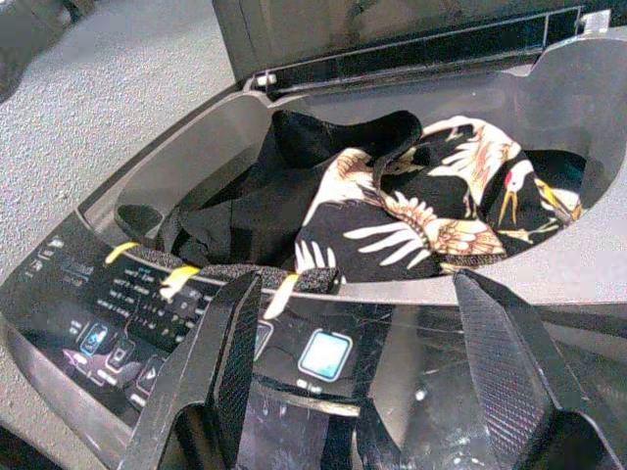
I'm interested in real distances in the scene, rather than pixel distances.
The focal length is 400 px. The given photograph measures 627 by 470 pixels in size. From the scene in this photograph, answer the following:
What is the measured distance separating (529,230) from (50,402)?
1.125ft

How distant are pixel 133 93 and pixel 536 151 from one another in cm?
54.6

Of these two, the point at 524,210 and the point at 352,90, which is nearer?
the point at 524,210

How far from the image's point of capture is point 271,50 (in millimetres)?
512

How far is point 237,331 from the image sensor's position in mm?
84

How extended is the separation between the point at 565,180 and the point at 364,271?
19.8 centimetres

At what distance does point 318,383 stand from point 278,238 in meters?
0.15

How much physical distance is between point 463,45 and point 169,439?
0.39 meters

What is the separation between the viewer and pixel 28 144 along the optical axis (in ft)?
1.66

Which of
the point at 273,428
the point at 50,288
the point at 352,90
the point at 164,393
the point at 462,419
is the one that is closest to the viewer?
the point at 164,393

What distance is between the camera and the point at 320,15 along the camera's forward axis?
453mm

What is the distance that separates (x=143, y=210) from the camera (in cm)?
41.3

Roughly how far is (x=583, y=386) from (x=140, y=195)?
0.43 metres

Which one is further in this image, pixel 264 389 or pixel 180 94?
pixel 180 94

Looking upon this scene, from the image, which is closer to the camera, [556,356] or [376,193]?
[556,356]

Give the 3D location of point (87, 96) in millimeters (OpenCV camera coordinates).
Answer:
(-315, -189, 544)

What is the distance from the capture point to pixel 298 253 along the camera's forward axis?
0.26 metres

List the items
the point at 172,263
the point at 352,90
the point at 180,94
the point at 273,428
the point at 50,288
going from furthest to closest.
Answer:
the point at 180,94
the point at 352,90
the point at 50,288
the point at 172,263
the point at 273,428

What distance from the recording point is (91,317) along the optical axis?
25.5 centimetres

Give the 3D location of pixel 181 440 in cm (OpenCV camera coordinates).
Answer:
(-2.2, 3.5, 6.5)

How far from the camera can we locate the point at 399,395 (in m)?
0.14

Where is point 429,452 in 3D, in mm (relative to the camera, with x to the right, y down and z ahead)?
(37, 70, 125)

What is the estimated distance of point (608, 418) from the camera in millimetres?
63
